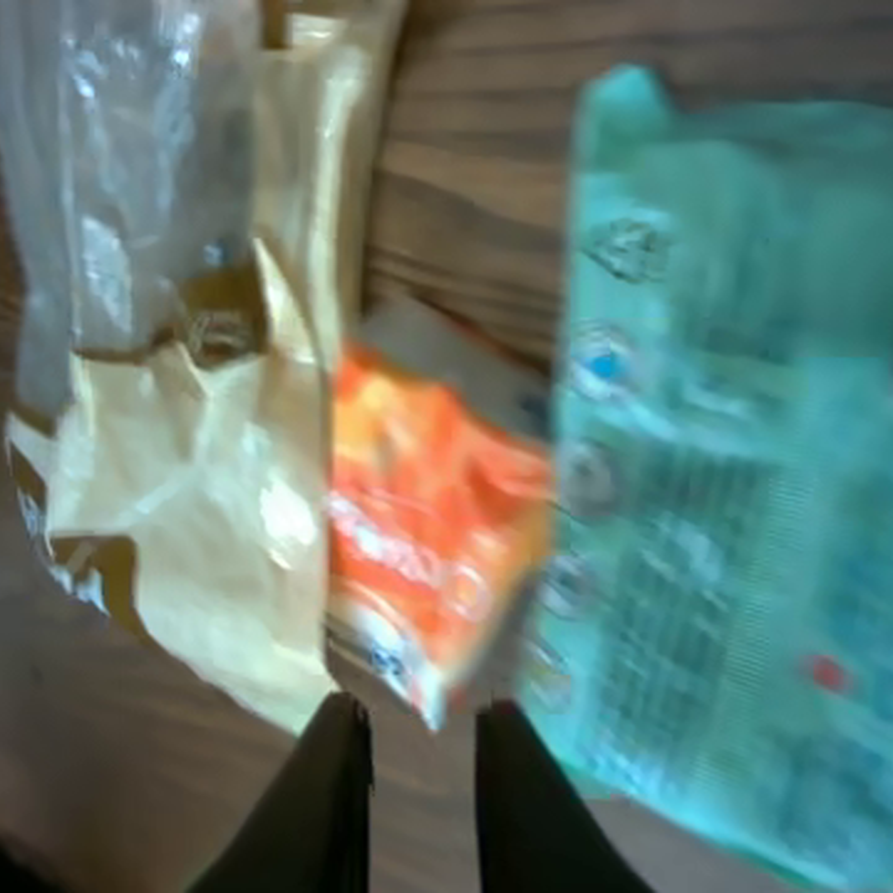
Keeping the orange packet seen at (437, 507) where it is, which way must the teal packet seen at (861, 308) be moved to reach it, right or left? left
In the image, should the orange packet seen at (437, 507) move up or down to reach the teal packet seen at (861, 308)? up
